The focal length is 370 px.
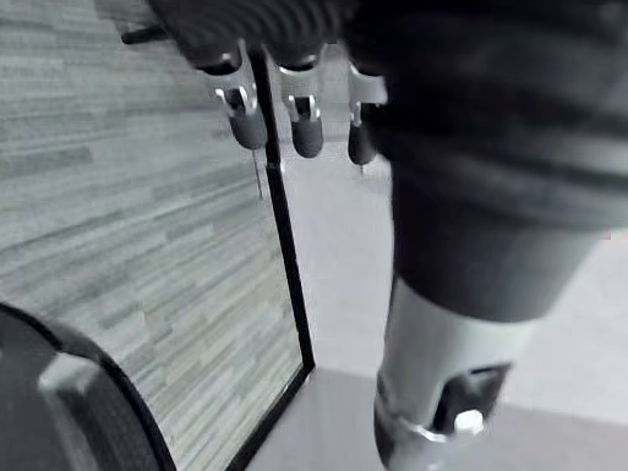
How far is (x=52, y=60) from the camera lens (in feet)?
2.238

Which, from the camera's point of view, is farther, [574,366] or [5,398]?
[574,366]

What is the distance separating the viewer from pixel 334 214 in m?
1.080

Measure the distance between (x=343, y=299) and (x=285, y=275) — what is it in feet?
0.854

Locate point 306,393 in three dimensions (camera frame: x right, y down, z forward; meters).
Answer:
(-0.023, 0.547, 1.299)

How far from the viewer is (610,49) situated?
0.047 m

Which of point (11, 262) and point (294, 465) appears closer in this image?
point (11, 262)

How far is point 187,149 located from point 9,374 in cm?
81.3

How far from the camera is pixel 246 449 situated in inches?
44.80

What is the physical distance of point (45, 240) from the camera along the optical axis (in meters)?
0.687

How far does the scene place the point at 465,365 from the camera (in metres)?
0.080

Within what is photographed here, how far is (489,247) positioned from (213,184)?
105.5 centimetres

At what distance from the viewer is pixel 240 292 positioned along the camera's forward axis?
1194 mm

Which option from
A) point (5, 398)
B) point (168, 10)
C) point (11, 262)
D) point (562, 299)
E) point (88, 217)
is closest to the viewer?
point (168, 10)

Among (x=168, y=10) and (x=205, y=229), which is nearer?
(x=168, y=10)

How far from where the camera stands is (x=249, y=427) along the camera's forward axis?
126.1 cm

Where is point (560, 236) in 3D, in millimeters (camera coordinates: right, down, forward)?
(43, 0, 61)

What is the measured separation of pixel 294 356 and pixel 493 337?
1.392 metres

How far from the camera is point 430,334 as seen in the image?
8.0cm

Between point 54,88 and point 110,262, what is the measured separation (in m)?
0.332

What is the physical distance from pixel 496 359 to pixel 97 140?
85.0 cm

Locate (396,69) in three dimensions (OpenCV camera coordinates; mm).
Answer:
(14, -28, 61)

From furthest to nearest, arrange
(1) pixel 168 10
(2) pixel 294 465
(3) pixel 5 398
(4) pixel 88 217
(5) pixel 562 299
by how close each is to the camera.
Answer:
(2) pixel 294 465
(5) pixel 562 299
(4) pixel 88 217
(3) pixel 5 398
(1) pixel 168 10
